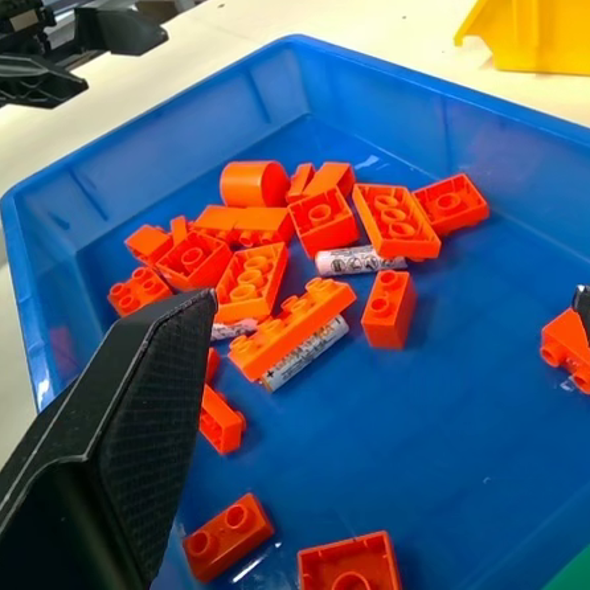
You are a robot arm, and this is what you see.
<question>To get the orange brick @ (241,527) to the battery, which way does it have to go in the frame: down or up? Return JSON.</question>
<answer>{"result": "up"}</answer>
<question>To reach the orange brick @ (241,527), which way would the battery need to slide across the image, right or left? Return JSON.</question>
<answer>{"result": "left"}</answer>
<question>is the orange brick @ (241,527) less than 2.8 centimeters across
Return JSON.</question>
<answer>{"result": true}</answer>
